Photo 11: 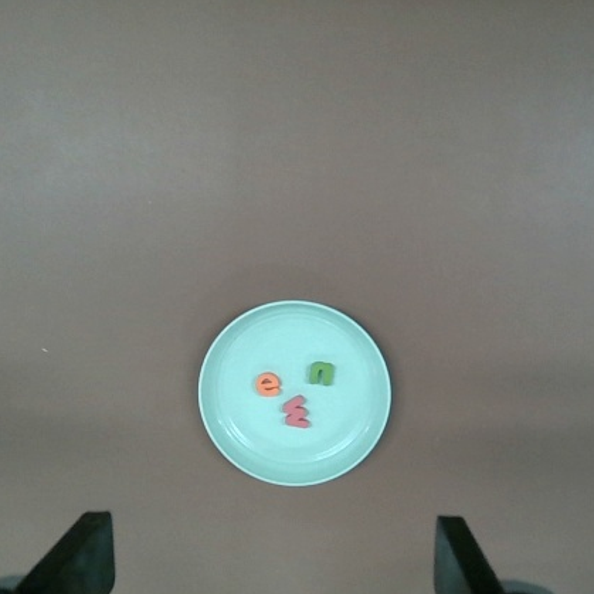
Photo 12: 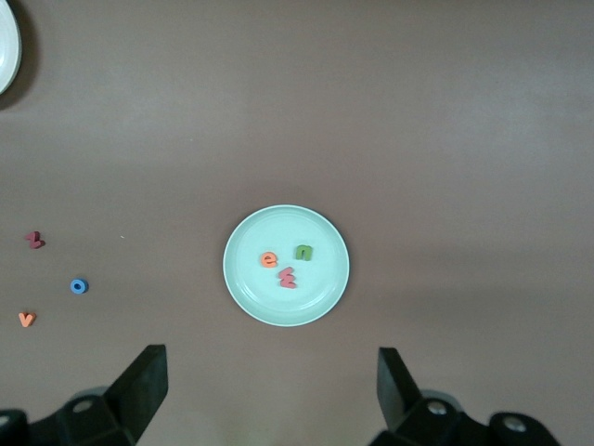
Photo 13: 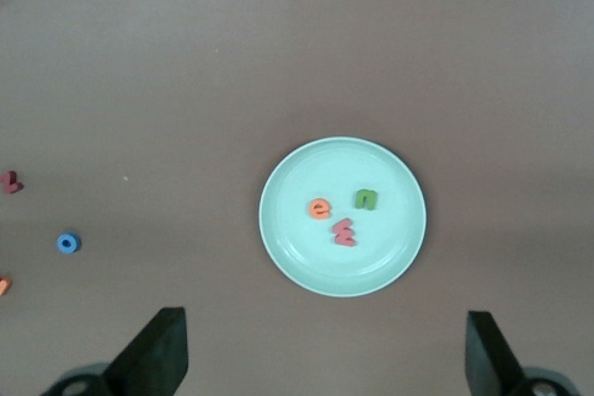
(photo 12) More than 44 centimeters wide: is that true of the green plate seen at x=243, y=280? No.
